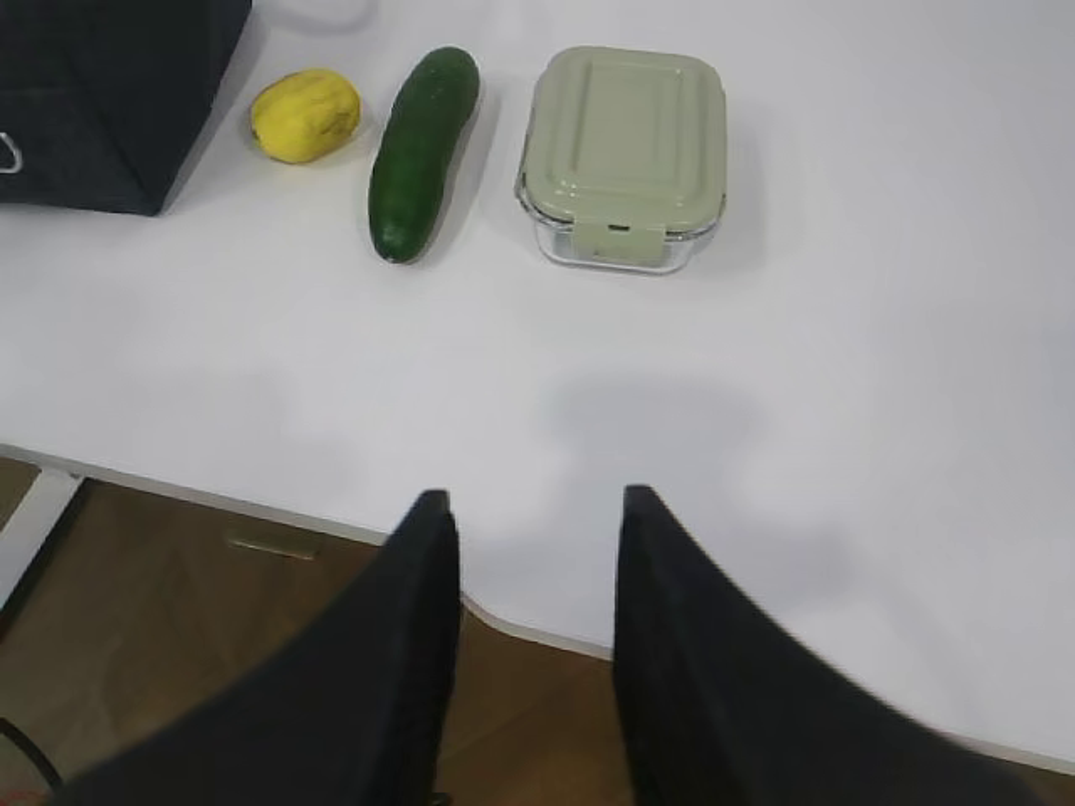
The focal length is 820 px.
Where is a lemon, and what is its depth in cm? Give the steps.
Location: (306, 115)
Endpoints: (252, 134), (360, 98)
Apparent span = √((360 - 252)² + (134 - 98)²) = 114 px
True span ≈ 6.5 cm
Depth = focal length × true span / apparent span = 820 × 6.5 / 114 = 46.8 cm
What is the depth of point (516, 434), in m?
0.385
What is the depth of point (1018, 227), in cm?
46.9
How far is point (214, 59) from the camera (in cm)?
50.5
